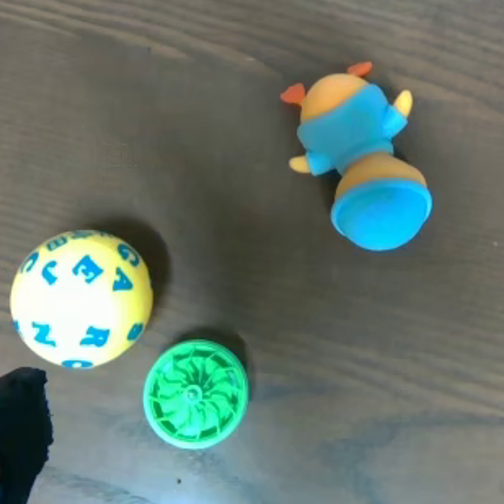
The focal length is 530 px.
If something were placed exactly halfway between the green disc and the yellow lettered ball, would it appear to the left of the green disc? yes
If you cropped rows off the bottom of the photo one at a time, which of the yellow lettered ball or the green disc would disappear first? the green disc
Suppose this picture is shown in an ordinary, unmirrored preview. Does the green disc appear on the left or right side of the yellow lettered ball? right
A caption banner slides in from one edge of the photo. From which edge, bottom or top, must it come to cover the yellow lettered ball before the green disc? top
